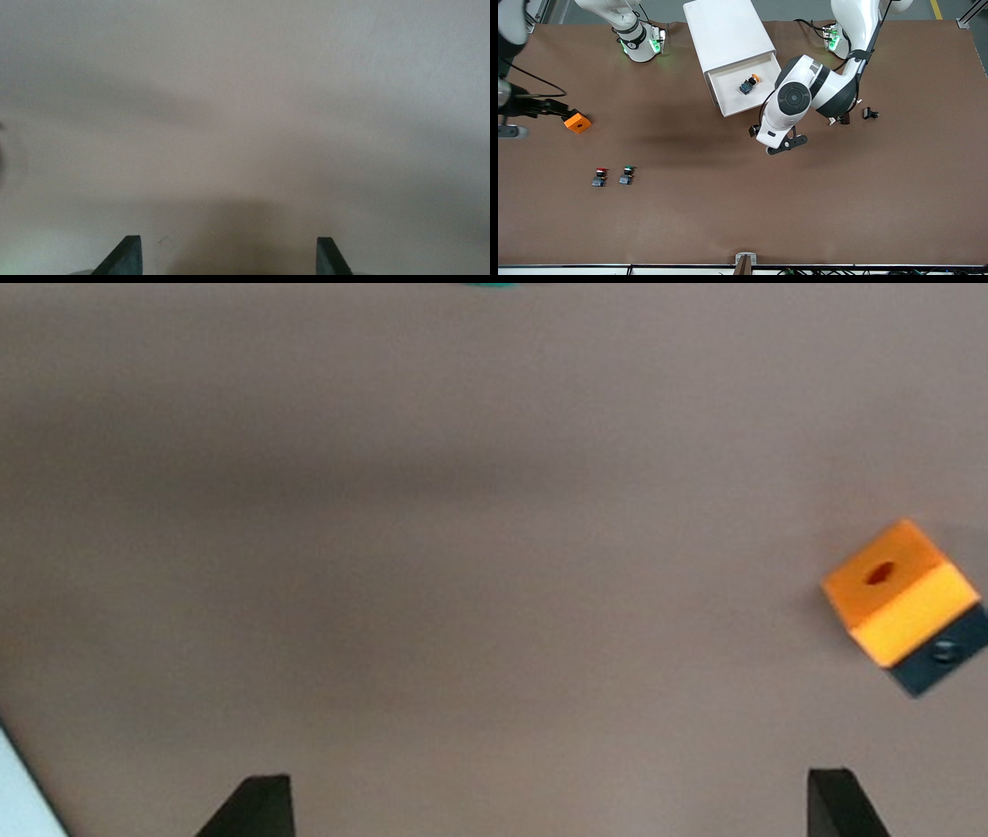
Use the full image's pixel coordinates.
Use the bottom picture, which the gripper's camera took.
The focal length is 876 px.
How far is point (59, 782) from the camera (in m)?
0.629
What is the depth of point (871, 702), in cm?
62.5
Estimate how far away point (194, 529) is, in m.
0.574
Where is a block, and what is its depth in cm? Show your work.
Location: (908, 608)
Edge pixels: (862, 547), (953, 665)
Size in pixels = sqrt((953 - 862)**2 + (665 - 547)**2) = 149 px
Real size ~ 9.3 cm
Depth = focal length * real size / size in pixels = 876 * 9.3 / 149 = 54.7 cm
